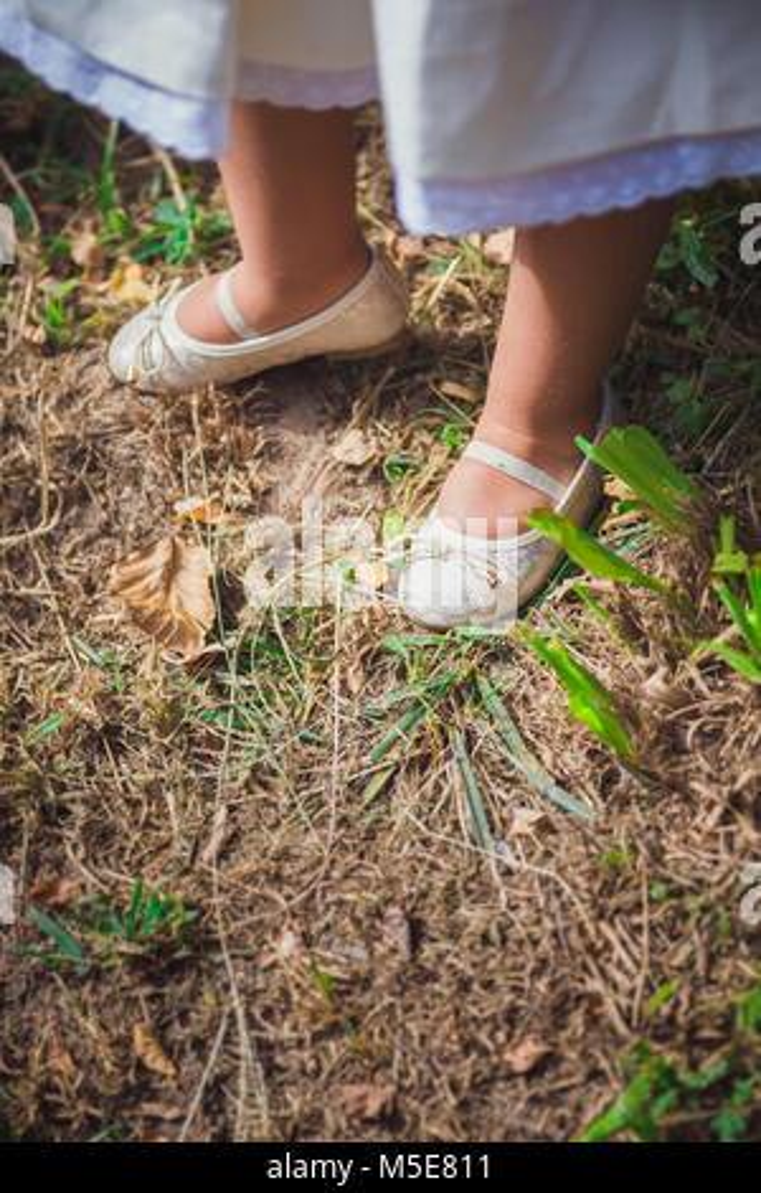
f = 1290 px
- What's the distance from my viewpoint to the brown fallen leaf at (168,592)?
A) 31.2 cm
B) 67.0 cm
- B) 67.0 cm
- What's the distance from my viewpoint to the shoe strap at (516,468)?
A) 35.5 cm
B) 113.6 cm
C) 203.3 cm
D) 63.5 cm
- D) 63.5 cm
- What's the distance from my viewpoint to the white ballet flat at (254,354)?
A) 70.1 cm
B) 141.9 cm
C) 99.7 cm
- A) 70.1 cm
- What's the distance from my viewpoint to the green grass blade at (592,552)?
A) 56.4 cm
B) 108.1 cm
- A) 56.4 cm
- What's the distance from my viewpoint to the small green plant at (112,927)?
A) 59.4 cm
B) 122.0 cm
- A) 59.4 cm
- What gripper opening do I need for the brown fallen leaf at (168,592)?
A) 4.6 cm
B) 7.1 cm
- A) 4.6 cm
